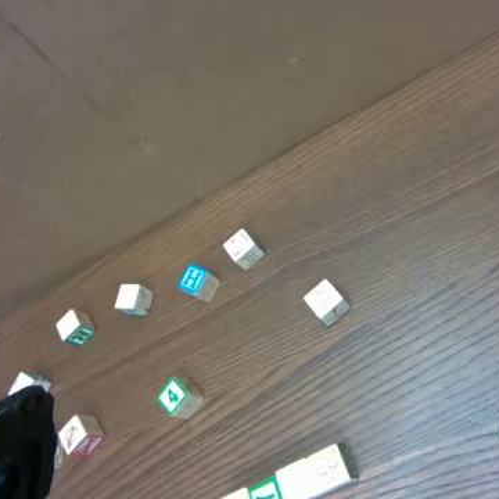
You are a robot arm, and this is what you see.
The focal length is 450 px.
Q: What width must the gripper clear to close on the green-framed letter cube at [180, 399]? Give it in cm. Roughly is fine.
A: About 4 cm
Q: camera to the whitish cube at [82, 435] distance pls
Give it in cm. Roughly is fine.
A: About 48 cm
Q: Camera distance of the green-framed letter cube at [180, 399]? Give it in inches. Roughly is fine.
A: About 18 in
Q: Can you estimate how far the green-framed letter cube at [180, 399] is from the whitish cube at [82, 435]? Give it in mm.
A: About 127 mm
